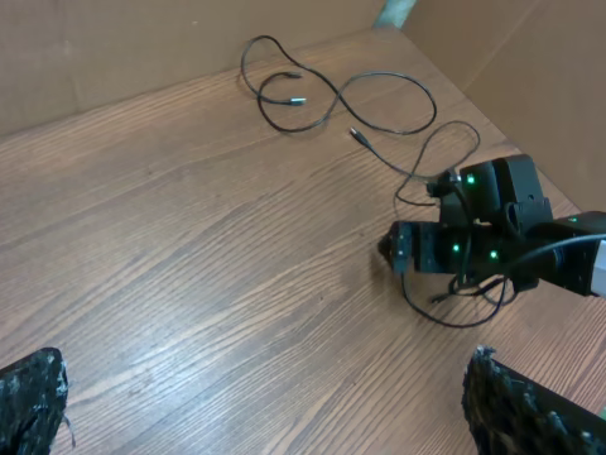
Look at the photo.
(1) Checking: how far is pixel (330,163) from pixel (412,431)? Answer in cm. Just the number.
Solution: 42.3
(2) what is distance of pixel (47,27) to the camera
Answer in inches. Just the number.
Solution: 18.8
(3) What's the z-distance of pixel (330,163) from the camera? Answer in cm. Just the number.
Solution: 71.3
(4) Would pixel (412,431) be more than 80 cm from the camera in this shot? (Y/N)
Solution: N.
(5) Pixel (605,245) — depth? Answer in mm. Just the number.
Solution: 355
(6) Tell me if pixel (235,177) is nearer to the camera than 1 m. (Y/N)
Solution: Y.
